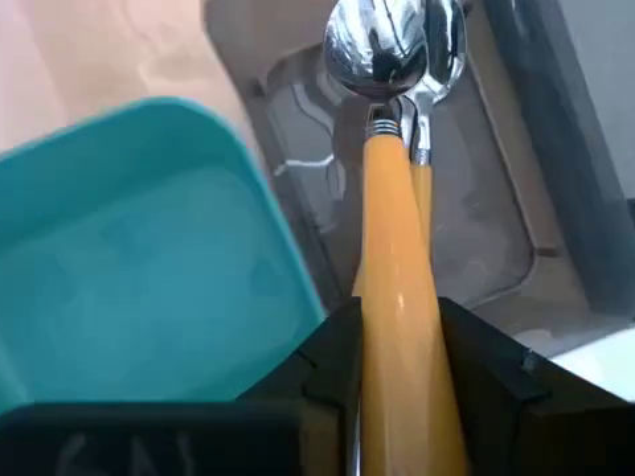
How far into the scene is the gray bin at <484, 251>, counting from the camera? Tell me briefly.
About 24.9 centimeters.
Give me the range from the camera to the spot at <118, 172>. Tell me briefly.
22.0 centimeters, roughly.
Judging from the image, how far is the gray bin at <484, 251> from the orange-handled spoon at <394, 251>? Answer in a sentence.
I get 17.3 centimeters.
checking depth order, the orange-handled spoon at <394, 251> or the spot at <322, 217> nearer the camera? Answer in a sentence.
The orange-handled spoon at <394, 251> is the nearer one.
